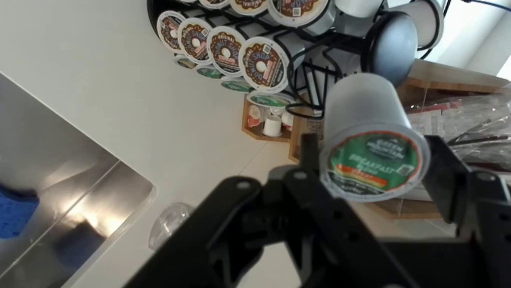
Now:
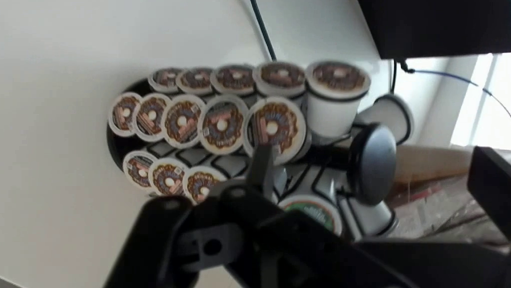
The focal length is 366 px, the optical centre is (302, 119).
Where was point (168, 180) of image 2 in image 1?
[195, 40]
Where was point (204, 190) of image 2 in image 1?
[225, 51]
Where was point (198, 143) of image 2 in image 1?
[227, 5]
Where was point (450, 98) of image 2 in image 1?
[508, 35]
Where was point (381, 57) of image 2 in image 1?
out of view
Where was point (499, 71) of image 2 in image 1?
out of view
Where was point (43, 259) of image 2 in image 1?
[85, 97]
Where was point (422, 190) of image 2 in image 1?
[441, 103]
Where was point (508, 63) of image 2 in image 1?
out of view
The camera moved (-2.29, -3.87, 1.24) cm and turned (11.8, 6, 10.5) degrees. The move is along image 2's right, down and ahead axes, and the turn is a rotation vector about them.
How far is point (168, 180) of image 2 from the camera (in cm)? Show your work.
In image 1: (195, 40)
Lens distortion: small
With the camera's turn undone = (195, 40) rotated by (-11.8, -6, -10.5) degrees = (148, 139)
Parallax in y = 139 - 180 = -41 px
Pixels from centre = 139 - 119 = 20 px
Depth = (focal length * move down - pixels from centre * move ahead) / parallax = (366 * (-3.87) - 20 * 1.24) / (-41) = (-1416.42 - 24.8) / (-41) = -1441.22 / (-41) = 35.2 cm
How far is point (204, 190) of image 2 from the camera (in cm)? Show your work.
In image 1: (225, 51)
Lens distortion: small
With the camera's turn undone = (225, 51) rotated by (-11.8, -6, -10.5) degrees = (181, 145)
Parallax in y = 145 - 190 = -45 px
Pixels from centre = 145 - 119 = 26 px
Depth = (focal length * move down - pixels from centre * move ahead) / parallax = (366 * (-3.87) - 26 * 1.24) / (-45) = (-1416.42 - 32.24) / (-45) = -1448.66 / (-45) = 32.2 cm
